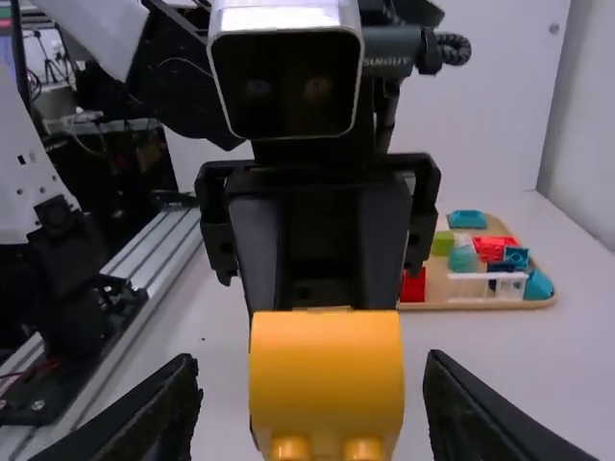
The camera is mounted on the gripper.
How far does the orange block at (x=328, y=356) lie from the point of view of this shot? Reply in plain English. In camera coordinates, the orange block at (x=328, y=356) has a depth of 8cm.
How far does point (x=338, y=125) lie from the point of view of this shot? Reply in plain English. In camera coordinates, point (x=338, y=125) has a depth of 13cm.
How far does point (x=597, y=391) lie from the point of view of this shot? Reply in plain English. In camera coordinates, point (x=597, y=391) has a depth of 36cm.
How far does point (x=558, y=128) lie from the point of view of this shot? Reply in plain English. In camera coordinates, point (x=558, y=128) has a depth of 72cm.
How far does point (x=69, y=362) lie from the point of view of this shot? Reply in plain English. In camera coordinates, point (x=69, y=362) has a depth of 40cm.
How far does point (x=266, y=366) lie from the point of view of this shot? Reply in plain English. In camera coordinates, point (x=266, y=366) has a depth of 8cm.
